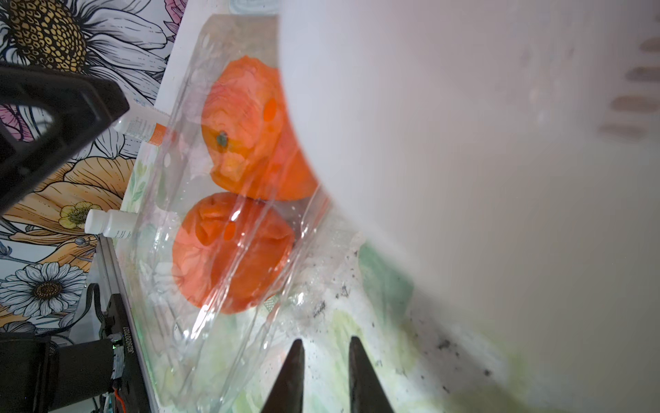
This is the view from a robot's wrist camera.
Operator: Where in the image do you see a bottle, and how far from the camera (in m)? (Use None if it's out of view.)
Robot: [102, 222], 0.292 meters
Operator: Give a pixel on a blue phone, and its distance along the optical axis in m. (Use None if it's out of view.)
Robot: None
